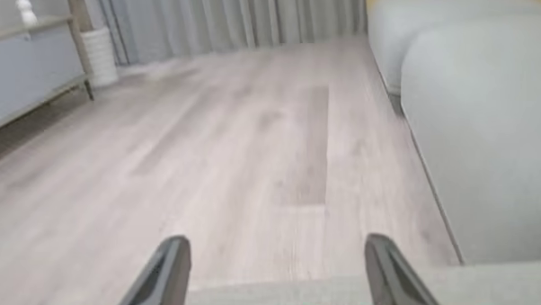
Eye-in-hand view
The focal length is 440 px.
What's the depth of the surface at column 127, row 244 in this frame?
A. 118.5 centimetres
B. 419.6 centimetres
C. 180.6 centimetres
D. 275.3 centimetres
A
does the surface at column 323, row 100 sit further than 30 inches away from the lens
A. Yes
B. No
A
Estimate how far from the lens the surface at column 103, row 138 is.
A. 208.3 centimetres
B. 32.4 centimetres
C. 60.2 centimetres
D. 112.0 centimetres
A
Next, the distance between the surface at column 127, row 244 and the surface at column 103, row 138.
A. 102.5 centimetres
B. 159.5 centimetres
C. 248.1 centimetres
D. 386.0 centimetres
A
